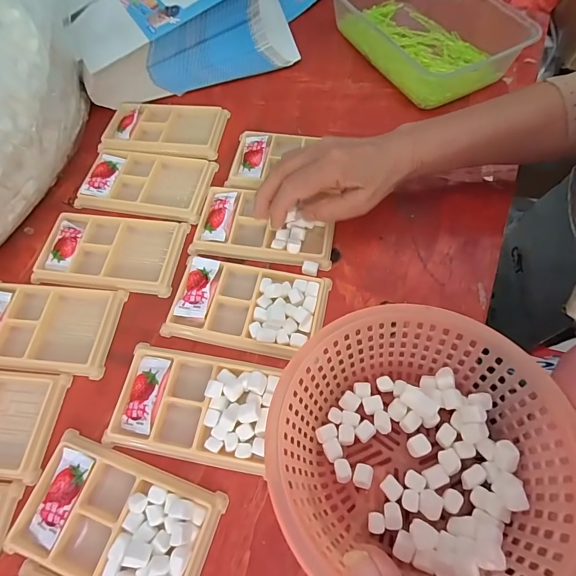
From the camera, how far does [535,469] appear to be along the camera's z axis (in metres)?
0.219

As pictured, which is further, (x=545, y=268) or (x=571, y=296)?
(x=545, y=268)

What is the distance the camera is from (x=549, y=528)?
195 mm

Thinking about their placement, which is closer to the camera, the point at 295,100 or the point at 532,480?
the point at 532,480

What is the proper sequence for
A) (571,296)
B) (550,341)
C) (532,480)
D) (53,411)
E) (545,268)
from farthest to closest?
(545,268) > (550,341) > (571,296) > (53,411) > (532,480)

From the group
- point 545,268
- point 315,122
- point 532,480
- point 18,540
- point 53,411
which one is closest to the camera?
point 532,480

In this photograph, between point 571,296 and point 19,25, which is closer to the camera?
point 19,25

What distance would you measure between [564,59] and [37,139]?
93.7 cm

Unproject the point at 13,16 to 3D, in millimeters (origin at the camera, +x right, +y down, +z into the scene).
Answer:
(-236, -234, 304)

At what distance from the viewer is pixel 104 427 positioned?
29.2 cm

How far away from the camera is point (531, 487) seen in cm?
21.9

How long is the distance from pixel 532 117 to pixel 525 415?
22.8 centimetres

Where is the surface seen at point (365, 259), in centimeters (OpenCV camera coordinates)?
(7.3, -2.8, 34.1)

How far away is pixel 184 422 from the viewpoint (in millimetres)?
298

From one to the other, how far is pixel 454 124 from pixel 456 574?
0.320 metres

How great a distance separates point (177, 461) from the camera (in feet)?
0.917

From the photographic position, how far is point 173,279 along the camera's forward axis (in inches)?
13.53

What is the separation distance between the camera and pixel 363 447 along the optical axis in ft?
0.873

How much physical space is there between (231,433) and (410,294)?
0.622ft

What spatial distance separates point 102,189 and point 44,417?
0.224m

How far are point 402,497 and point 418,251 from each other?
0.207m

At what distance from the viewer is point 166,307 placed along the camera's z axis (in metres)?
0.331

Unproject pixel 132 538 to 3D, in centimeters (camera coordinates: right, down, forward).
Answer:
(-10.4, 16.8, 24.9)
